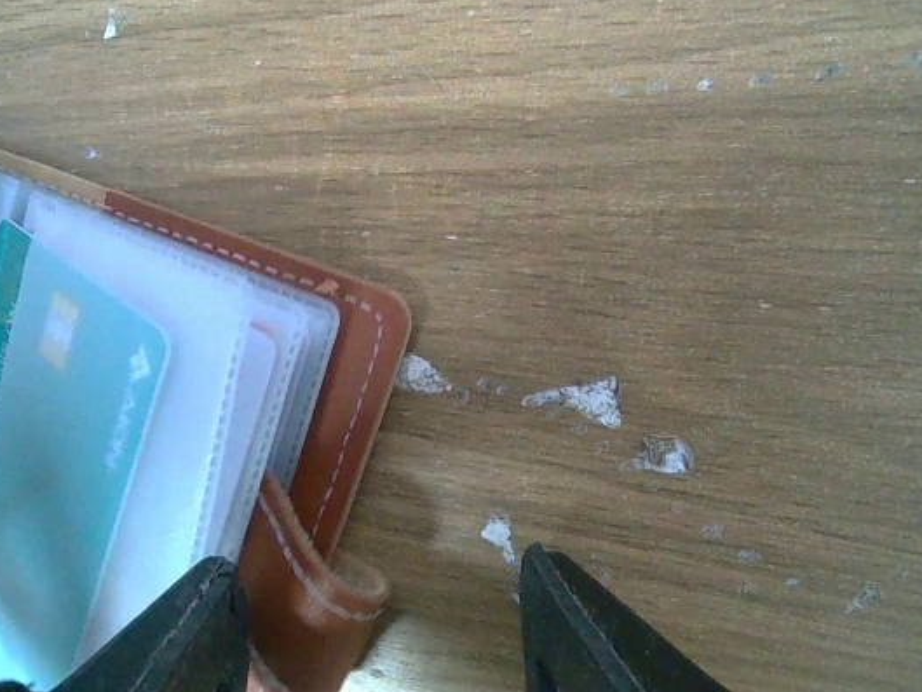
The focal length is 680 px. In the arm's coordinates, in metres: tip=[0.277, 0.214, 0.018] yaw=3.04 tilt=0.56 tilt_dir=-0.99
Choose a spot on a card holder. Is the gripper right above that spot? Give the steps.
Card holder: pixel (318, 602)
Where the gripper would land: (391, 587)
Gap right in the image ≈ -0.008 m
Gap up in the image ≈ 0.000 m
Image right, in the arm's axes = (cos(yaw), sin(yaw)) = (cos(3.04), sin(3.04)) = (-0.995, 0.101)
Image up, in the arm's axes = (-sin(yaw), cos(yaw)) = (-0.101, -0.995)
Move = gap right × image right + gap up × image up = -0.008 × (-0.995, 0.101) + 0.000 × (-0.101, -0.995) = (0.008, -0.001) m
Goal = tip + move = (0.277, 0.214) + (0.008, -0.001) = (0.285, 0.213) m
Length of the move = √(0.008² + (-0.001)²) = 0.008 m
Lined up (within 0.02 m)? 0.008 < 0.02, so yes
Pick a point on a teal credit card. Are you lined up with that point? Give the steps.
Teal credit card: pixel (67, 365)
Where the gripper would land: (391, 587)
Gap right in the image ≈ -0.050 m
Gap up in the image ≈ 0.032 m
Image right, in the arm's axes = (cos(yaw), sin(yaw)) = (cos(3.04), sin(3.04)) = (-0.995, 0.101)
Image up, in the arm's axes = (-sin(yaw), cos(yaw)) = (-0.101, -0.995)
Move = gap right × image right + gap up × image up = -0.050 × (-0.995, 0.101) + 0.032 × (-0.101, -0.995) = (0.047, -0.037) m
Goal = tip + move = (0.277, 0.214) + (0.047, -0.037) = (0.324, 0.177) m
Length of the move = √(0.047² + (-0.037)²) = 0.060 m
Lined up (within 0.02 m)? 0.060 ≥ 0.02, so no
